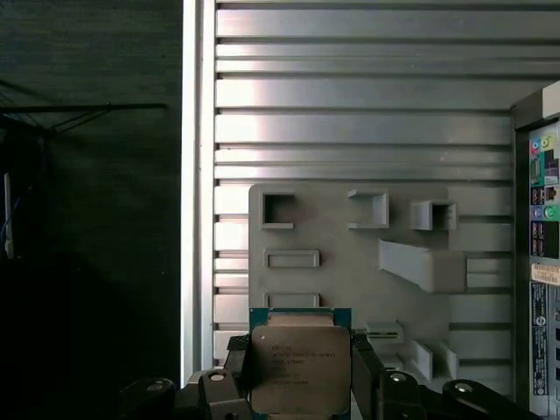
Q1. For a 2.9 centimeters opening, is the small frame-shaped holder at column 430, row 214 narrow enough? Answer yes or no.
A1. no

